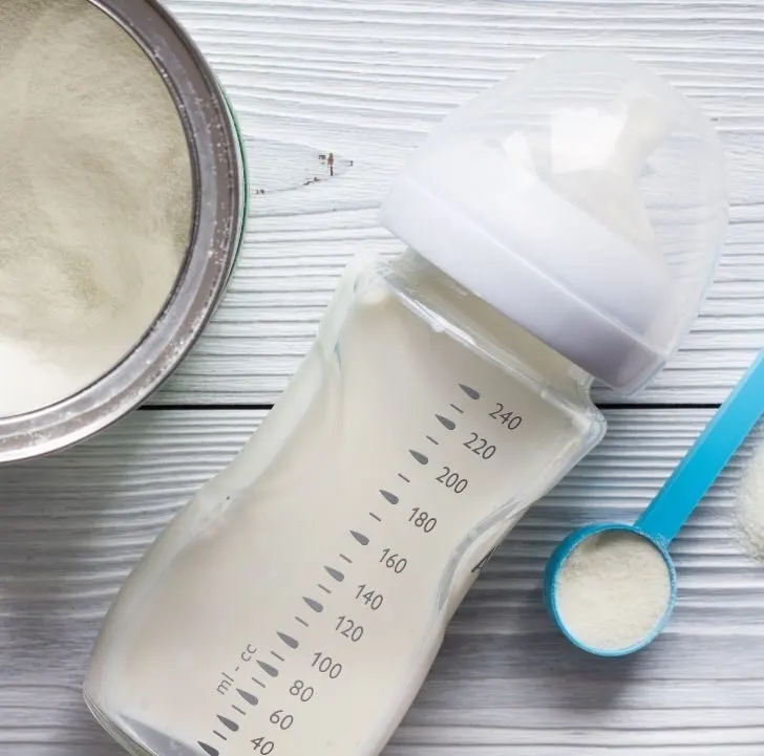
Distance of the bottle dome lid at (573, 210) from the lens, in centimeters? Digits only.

29.6

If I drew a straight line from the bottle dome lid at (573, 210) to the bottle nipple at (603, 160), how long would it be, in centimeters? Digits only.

2.0

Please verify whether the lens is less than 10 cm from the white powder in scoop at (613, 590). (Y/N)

N

